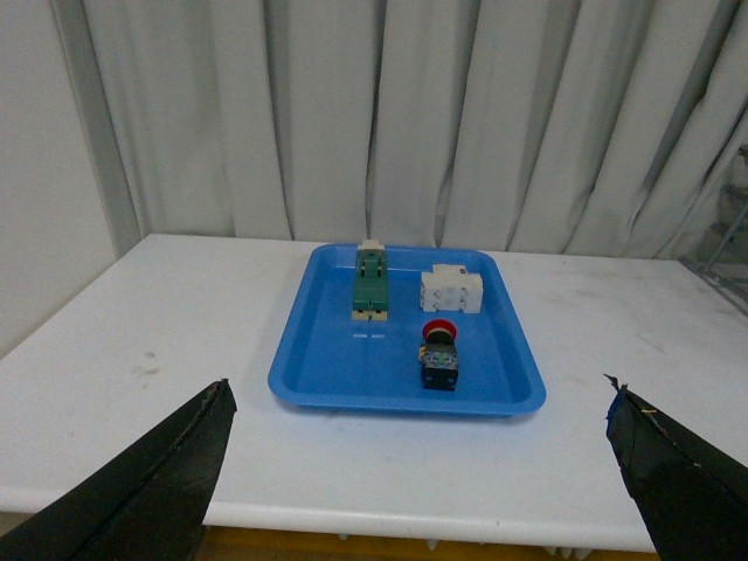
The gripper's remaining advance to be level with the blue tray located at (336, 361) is 12.5in.
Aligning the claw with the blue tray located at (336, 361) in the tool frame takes 1.9in left and 9.9in down.
